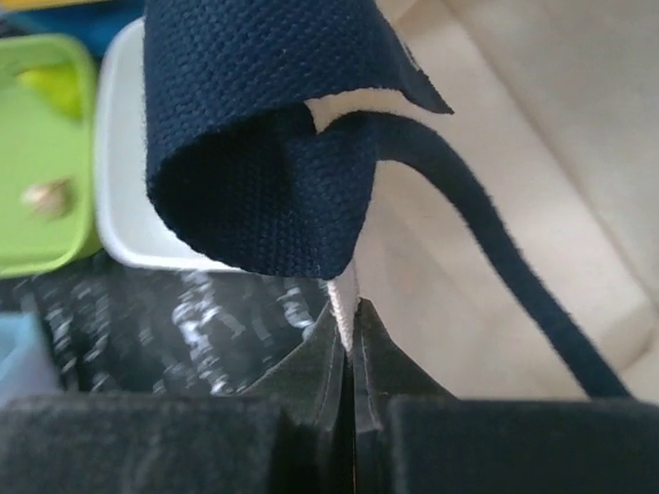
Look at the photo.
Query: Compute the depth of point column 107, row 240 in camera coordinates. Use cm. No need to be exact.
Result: 55 cm.
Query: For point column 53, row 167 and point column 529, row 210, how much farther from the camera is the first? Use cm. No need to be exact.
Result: 33 cm.
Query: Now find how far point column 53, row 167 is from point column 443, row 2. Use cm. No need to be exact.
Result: 56 cm.
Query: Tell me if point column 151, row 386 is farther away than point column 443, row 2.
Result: Yes.
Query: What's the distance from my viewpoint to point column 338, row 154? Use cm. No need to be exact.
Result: 9 cm.
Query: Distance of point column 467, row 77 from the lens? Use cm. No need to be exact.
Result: 34 cm.
